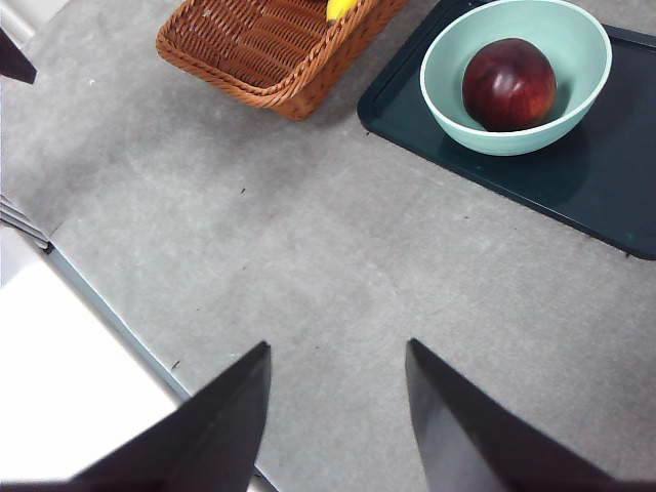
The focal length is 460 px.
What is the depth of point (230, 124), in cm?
45.3
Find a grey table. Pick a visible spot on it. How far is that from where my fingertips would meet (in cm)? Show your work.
Where the fingertips would meet: at (339, 355), depth: about 12.3 cm
Grey table: at (308, 256), depth: about 36.2 cm
Forward = object depth - fingertip depth = 36.2 - 12.3 = 23.9 cm
Right of the fingertips: about -2.3 cm
Down from the fingertips: about -2.0 cm
Total distance = sqrt(forward^2 + right^2 + down^2) = sqrt(23.9^2 + (-2.3)^2 + (-2.0)^2) = 24.1 cm
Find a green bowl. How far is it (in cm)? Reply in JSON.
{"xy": [443, 99], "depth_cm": 34.7}
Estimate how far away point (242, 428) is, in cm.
9.6
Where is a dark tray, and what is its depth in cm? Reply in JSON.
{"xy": [604, 174], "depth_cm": 31.4}
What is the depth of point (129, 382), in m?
0.365
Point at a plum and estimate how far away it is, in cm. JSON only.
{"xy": [509, 82], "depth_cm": 30.5}
